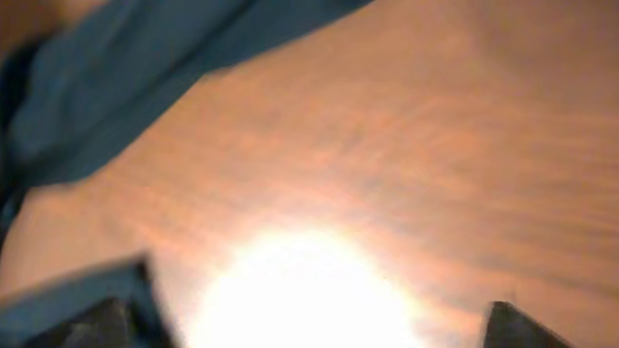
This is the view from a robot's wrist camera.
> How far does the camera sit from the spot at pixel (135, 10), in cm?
Approximately 27.2 cm.
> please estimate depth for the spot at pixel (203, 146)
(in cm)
Approximately 28.0 cm.
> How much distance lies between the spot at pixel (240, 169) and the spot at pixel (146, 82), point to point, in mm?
Approximately 76 mm.
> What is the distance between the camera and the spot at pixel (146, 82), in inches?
Approximately 10.7 in.
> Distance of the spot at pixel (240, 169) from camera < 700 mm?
Yes.
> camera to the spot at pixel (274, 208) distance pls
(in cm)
Approximately 26.9 cm.
